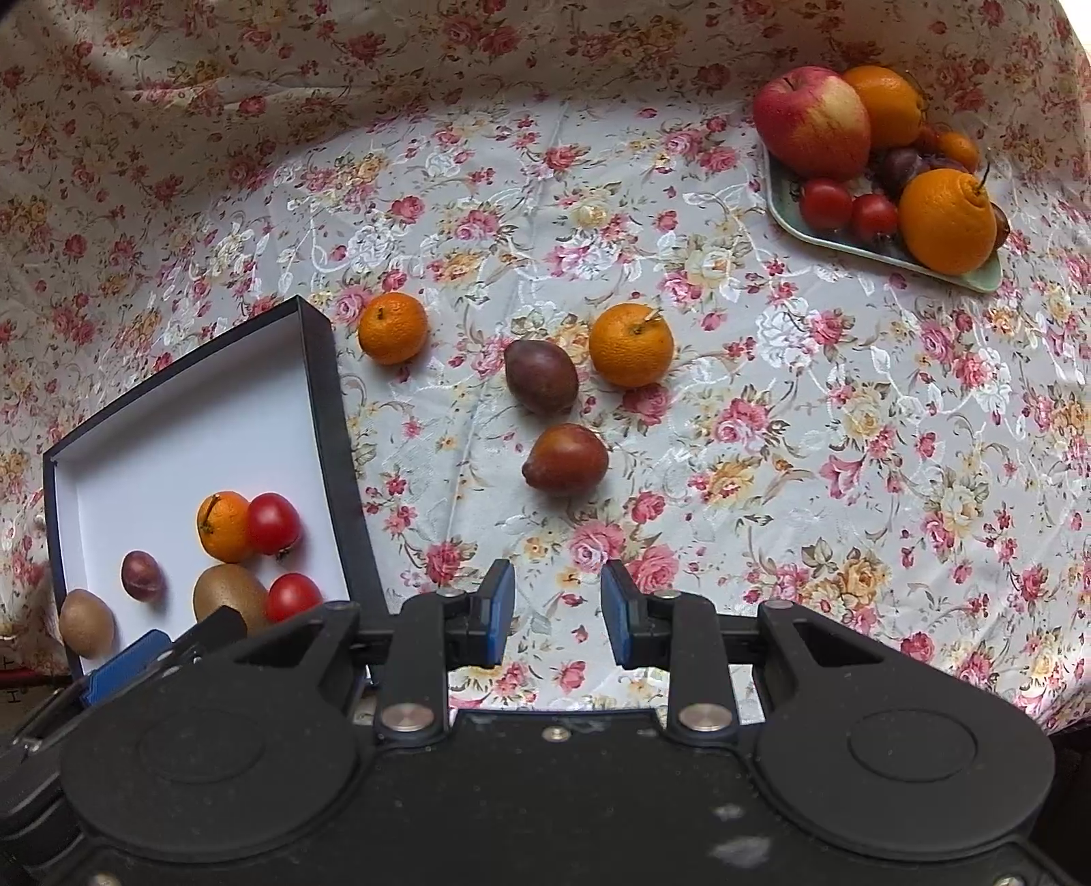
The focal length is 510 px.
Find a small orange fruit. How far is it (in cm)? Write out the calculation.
Pixel: (392, 330)
Endpoints: (371, 357), (416, 299)
Apparent size = √((416 − 371)² + (357 − 299)²) = 73 px
Physical size ≈ 4.1 cm
Distance = focal length × physical size / apparent size = 510 × 4.1 / 73 = 28.6 cm
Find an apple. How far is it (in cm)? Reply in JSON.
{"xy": [812, 121], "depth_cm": 22.0}
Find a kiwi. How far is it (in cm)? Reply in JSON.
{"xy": [232, 585], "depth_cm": 23.7}
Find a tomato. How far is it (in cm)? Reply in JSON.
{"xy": [293, 591], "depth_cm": 24.3}
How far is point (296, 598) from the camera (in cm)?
24.2
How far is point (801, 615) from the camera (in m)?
0.082
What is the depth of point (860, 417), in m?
0.250
